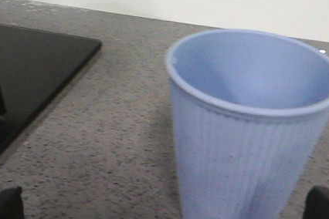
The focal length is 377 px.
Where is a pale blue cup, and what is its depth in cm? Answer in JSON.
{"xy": [252, 136], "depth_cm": 15.3}
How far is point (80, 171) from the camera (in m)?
0.261
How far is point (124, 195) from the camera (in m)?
0.245
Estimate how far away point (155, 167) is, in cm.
26.8
